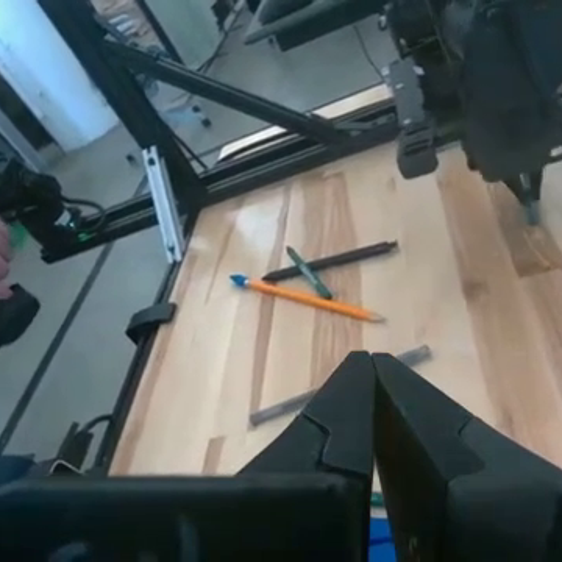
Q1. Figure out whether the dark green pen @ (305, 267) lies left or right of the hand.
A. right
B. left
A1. B

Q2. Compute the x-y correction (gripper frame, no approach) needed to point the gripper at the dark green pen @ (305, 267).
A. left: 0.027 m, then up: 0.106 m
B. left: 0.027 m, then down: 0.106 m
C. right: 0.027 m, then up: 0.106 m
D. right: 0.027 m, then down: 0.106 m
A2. B

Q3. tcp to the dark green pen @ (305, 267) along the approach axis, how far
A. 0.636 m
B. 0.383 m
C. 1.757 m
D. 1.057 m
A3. B

